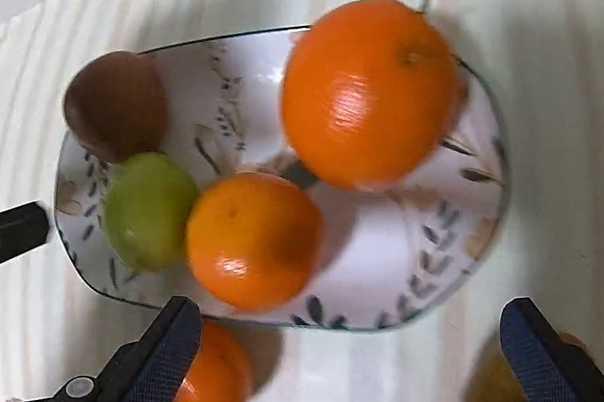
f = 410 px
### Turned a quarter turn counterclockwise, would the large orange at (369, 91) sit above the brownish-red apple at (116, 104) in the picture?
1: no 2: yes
2

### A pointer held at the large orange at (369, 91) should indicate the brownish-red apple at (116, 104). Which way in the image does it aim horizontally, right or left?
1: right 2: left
2

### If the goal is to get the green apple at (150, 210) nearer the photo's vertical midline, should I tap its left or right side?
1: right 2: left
2

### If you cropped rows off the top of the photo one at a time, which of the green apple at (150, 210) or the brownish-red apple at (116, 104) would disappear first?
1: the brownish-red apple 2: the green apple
1

